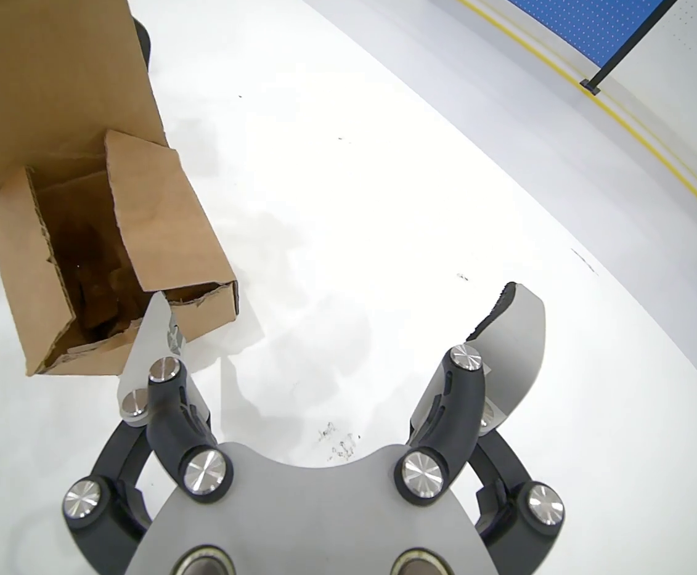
Tell me the distance from the camera to pixel [277, 66]. A rough figure will do.
About 31 cm
Tell me if pixel [560, 386] is nearer to the camera than 20 cm.
No
Depth to pixel [441, 172], please. A rough figure will do.
About 31 cm
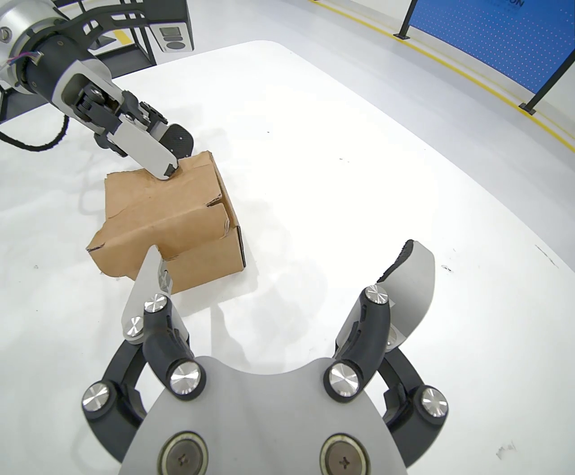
Tell me the distance from the camera to pixel [359, 25]. A rough figure will do.
About 214 cm
Tell me if pixel [201, 262] is nearer to the camera than 9.2 cm.
No
Depth to pixel [276, 307], please. A rough figure will do.
About 20 cm
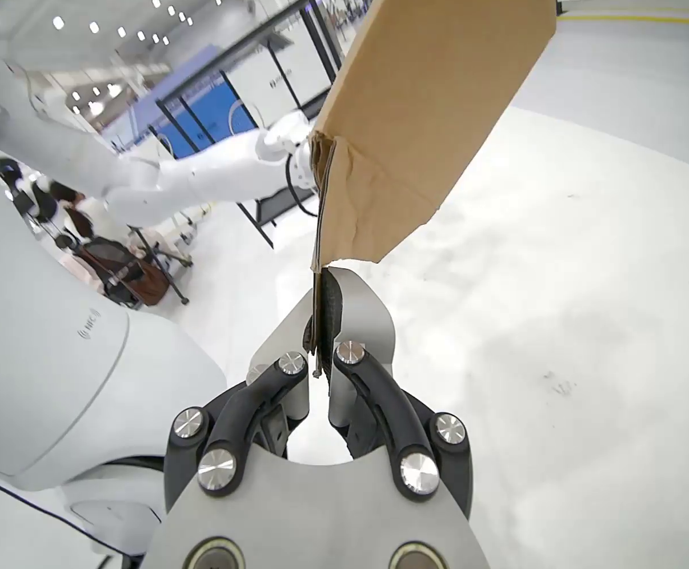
Tell me the distance from the camera to pixel [563, 67]. A rough figure will do.
About 187 cm
Tell me if pixel [423, 233] is nearer to the camera than 70 cm.
Yes
Depth to pixel [193, 27], please. A rough figure will do.
About 391 cm
